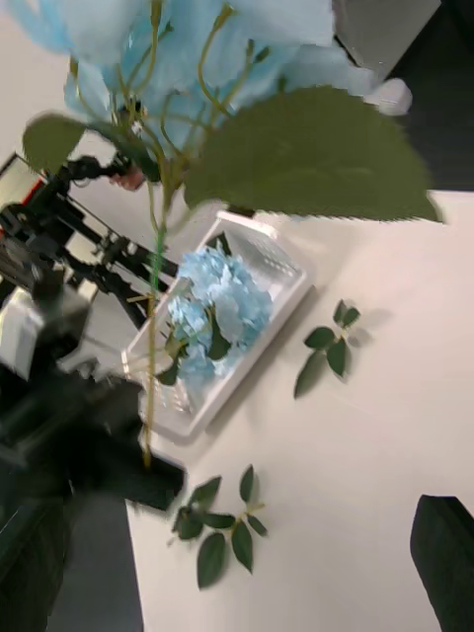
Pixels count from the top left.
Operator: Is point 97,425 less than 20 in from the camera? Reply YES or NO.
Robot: YES
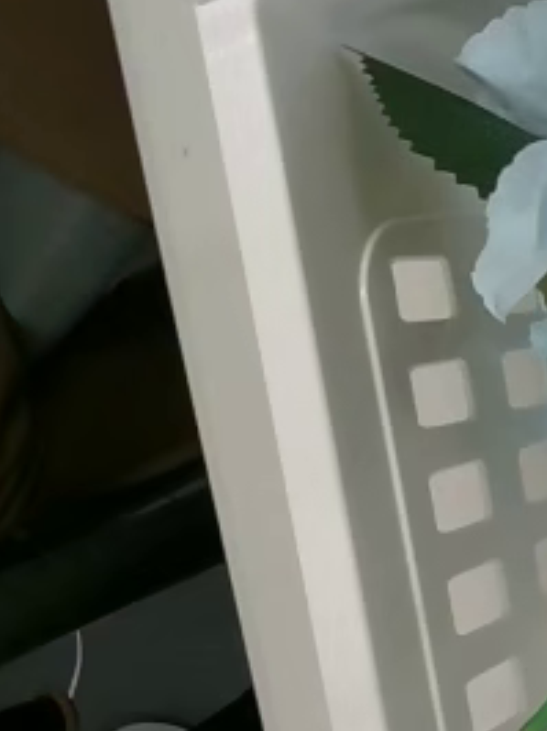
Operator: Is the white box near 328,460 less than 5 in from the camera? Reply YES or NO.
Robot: NO
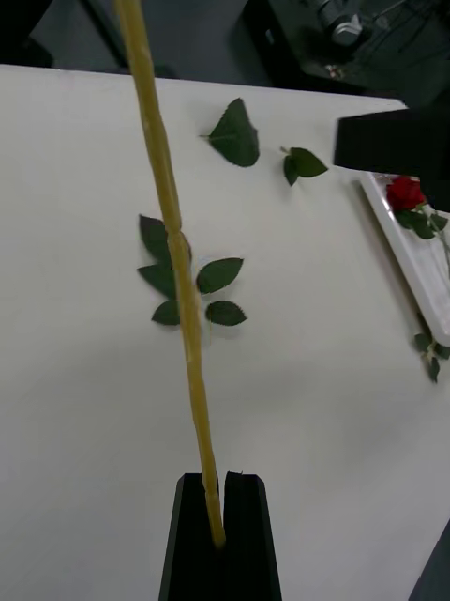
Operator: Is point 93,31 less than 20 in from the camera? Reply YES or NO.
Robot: NO
